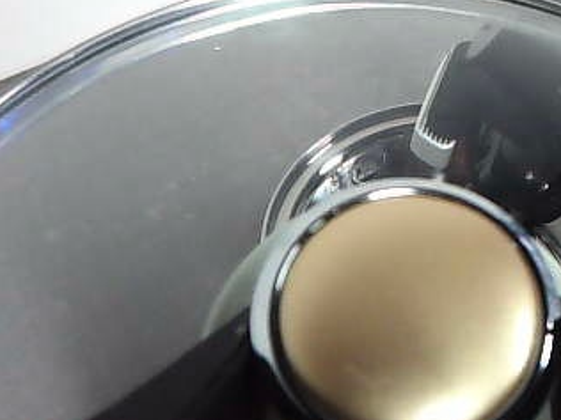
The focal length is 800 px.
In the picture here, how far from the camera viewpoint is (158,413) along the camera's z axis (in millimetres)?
97

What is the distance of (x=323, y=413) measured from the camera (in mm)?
106

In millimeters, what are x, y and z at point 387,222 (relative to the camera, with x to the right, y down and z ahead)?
(15, 2, 115)

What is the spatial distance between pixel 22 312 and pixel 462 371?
503 millimetres

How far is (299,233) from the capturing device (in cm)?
11.6

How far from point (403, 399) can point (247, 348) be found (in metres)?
0.023

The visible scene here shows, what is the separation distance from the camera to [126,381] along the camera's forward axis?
55.2 centimetres

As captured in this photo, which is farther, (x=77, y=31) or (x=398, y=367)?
(x=77, y=31)

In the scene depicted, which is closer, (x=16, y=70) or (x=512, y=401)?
(x=512, y=401)

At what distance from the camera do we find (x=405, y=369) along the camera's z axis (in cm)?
10.7

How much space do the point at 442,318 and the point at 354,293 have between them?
0.041ft

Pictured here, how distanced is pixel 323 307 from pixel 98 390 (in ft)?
1.558

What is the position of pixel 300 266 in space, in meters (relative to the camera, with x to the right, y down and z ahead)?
(0.003, 0.008, 0.114)

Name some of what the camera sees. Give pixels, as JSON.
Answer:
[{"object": "glass lid", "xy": [93, 233]}]

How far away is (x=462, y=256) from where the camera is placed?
0.365 ft

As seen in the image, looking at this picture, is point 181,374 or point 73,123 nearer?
point 181,374

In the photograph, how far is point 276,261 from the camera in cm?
11.5

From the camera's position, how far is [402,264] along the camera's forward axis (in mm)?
112
